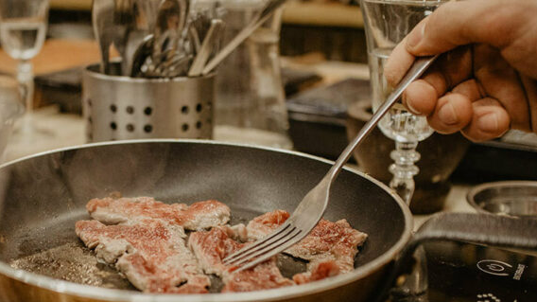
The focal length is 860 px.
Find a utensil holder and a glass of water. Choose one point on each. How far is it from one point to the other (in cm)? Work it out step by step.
Utensil holder: pixel (147, 106), depth ≈ 65.6 cm
Glass of water: pixel (378, 49), depth ≈ 59.0 cm
Gap in the image plane ≈ 16.7 cm
Depth gap = 65.6 − 59.0 = 6.6 cm
Distance = √(gap in the image plane² + depth gap²) = √(16.7² + 6.6²) = 18.0 cm
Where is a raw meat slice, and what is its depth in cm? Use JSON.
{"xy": [158, 211], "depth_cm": 59.2}
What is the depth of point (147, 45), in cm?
65.5
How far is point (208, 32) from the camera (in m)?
0.649
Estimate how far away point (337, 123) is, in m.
0.726
